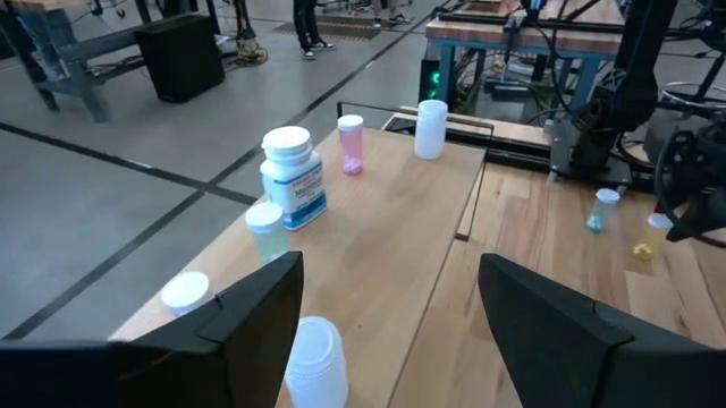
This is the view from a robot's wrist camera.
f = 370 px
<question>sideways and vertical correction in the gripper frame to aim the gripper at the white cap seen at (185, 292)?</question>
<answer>left by 4.4 inches, then down by 2.4 inches</answer>
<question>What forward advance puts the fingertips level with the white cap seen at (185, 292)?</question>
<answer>approx. 3.2 inches</answer>
